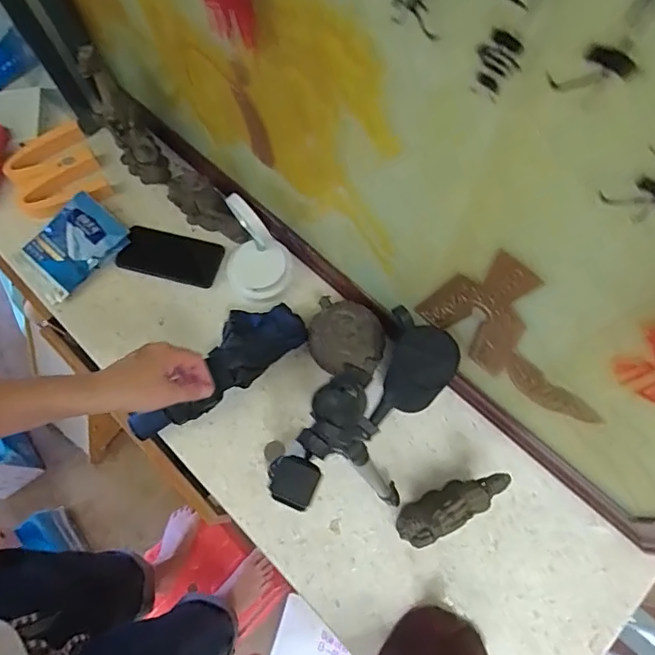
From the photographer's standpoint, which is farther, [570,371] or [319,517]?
[319,517]

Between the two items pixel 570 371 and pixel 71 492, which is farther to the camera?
pixel 71 492

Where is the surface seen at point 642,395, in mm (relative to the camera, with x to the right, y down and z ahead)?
(253, 54, 389)

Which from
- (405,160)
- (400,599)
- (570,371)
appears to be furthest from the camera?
(400,599)

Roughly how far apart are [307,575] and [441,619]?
0.169 metres

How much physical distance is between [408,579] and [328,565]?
0.100 metres

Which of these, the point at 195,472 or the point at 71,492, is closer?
the point at 195,472

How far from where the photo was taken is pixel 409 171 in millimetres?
412

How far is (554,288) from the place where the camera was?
0.376m

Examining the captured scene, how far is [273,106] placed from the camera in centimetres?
50.3

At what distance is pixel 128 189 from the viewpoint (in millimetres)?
826

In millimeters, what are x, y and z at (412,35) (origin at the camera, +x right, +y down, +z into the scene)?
(53, -183, 304)

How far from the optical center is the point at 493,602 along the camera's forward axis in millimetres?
615

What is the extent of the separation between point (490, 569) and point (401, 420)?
21.3 centimetres

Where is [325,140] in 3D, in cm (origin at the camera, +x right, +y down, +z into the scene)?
(-0.2, -18.8, 48.9)

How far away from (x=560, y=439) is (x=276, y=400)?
367mm

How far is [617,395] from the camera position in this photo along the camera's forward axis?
42.6 cm

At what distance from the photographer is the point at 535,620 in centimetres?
59.4

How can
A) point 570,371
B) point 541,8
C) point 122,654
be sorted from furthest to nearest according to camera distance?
1. point 122,654
2. point 570,371
3. point 541,8

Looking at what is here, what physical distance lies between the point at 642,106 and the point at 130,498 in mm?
1717

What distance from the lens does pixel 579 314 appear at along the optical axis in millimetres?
378

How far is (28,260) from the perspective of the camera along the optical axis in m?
0.757

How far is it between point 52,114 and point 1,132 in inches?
3.59
